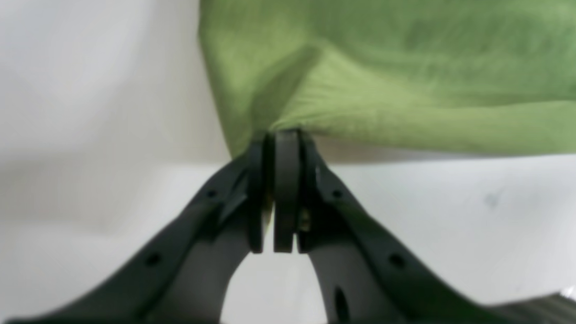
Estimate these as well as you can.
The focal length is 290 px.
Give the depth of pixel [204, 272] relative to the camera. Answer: Roughly 2.8 inches.
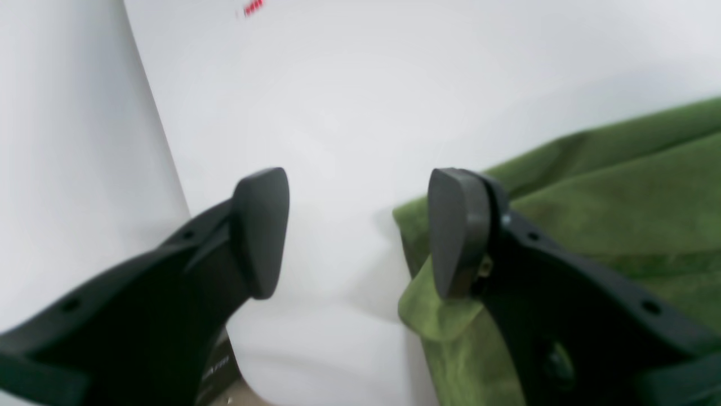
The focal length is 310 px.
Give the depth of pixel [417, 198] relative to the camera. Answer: Roughly 8.5 inches.
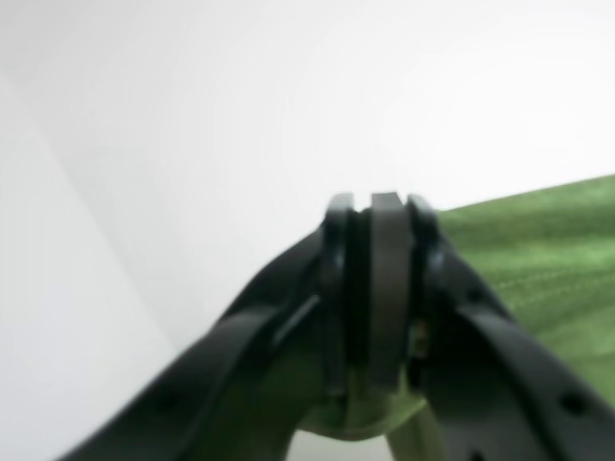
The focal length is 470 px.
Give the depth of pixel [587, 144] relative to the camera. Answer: Roughly 19.3 inches.
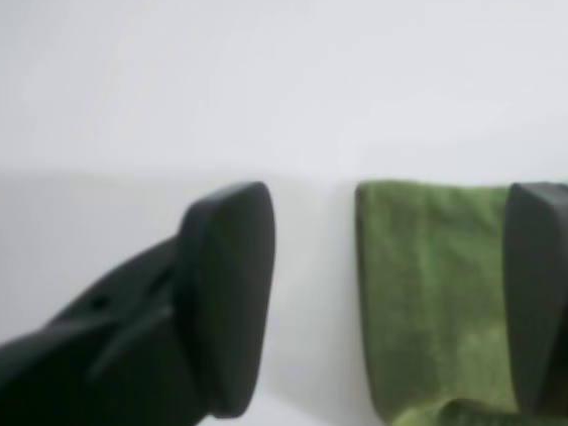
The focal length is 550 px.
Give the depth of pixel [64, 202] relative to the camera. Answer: Roughly 6.3 inches.
